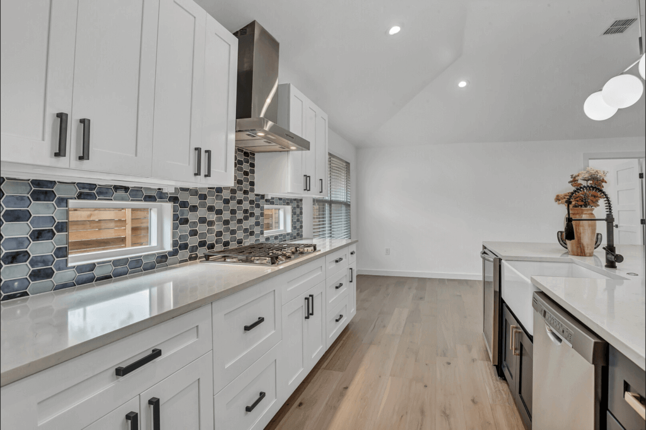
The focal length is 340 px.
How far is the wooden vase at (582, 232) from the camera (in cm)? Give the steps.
Endpoints: (582, 208), (579, 256)
True span: about 30.1 cm
Span in the image = sqrt((582 - 579)^2 + (256 - 208)^2) = 48 px
Depth = focal length * true span / span in the image = 340 * 30.1 / 48 = 213.2 cm
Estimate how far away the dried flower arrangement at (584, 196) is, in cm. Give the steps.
Endpoints: (555, 197), (602, 197)
True span: about 32.2 cm
Span in the image = 602 - 555 = 47 px
Depth = focal length * true span / span in the image = 340 * 32.2 / 47 = 232.9 cm
